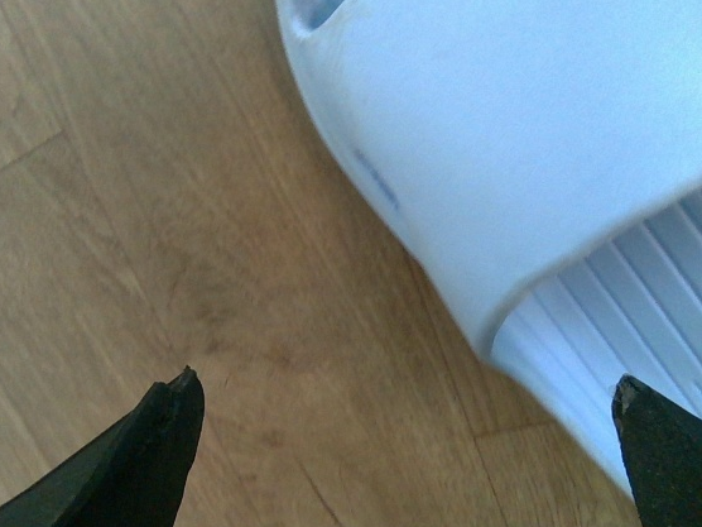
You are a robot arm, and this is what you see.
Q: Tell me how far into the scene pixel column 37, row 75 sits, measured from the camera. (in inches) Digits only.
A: 7.4
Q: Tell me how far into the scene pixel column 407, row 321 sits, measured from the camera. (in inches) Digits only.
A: 6.9
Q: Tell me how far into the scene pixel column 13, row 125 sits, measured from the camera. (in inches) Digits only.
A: 7.8
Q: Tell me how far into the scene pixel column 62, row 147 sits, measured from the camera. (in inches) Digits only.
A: 7.7
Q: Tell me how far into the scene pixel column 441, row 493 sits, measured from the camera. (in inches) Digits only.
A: 7.6
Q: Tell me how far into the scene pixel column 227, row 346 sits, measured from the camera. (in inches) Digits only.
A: 7.9
